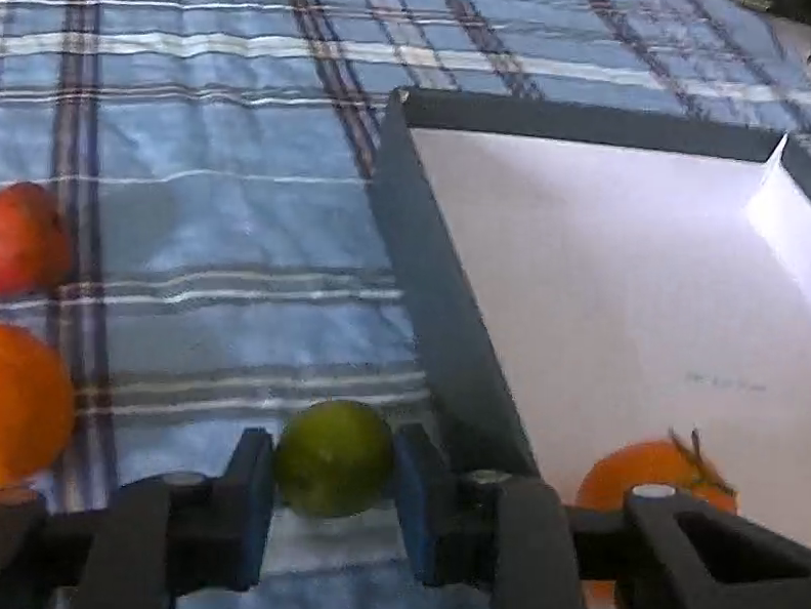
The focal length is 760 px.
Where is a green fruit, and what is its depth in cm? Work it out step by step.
Pixel: (337, 457)
Opposite edges: (334, 400), (334, 518)
Size in pixels = 518 - 400 = 118 px
Real size ≈ 2.4 cm
Distance = focal length * real size / size in pixels = 760 * 2.4 / 118 = 15.5 cm
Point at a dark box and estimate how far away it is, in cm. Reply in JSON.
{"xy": [438, 285], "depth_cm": 18.9}
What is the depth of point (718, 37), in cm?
42.5
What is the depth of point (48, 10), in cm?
31.4
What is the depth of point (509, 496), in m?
0.09
